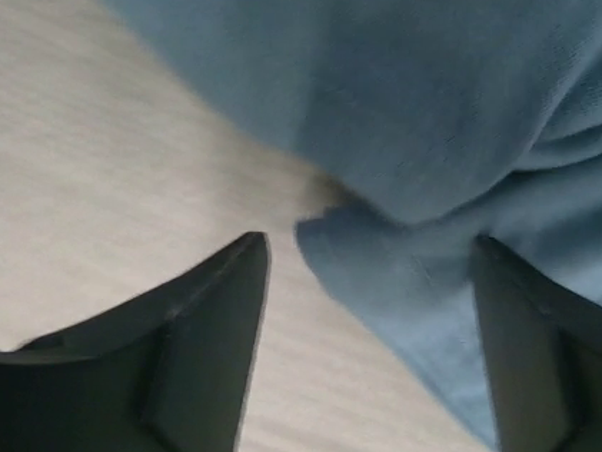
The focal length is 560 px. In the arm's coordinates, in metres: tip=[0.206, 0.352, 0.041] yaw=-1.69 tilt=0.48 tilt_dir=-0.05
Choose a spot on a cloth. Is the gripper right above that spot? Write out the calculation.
Cloth: pixel (551, 47)
Where the gripper would land: (366, 251)
Offset right in the image ~ 0.037 m
Offset up in the image ~ 0.058 m
Image right, in the arm's axes = (cos(yaw), sin(yaw)) = (cos(-1.69), sin(-1.69)) = (-0.119, -0.993)
Image up, in the arm's axes = (-sin(yaw), cos(yaw)) = (0.993, -0.119)
Move = offset right * image right + offset up * image up = 0.037 * (-0.119, -0.993) + 0.058 * (0.993, -0.119) = (0.053, -0.044) m
New position = tip + move = (0.206, 0.352) + (0.053, -0.044) = (0.259, 0.308) m
Length of the move = sqrt(0.053**2 + (-0.044)**2) = 0.069 m
Lined up (within 0.02 m)? 0.069 >= 0.02, so no
